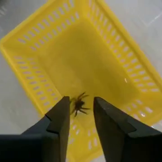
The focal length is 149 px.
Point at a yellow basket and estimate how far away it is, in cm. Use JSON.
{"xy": [18, 41], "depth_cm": 16.6}
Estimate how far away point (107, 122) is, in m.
0.080
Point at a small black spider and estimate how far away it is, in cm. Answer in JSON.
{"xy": [78, 105], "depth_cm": 19.5}
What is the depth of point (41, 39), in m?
0.185
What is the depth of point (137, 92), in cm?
17.8
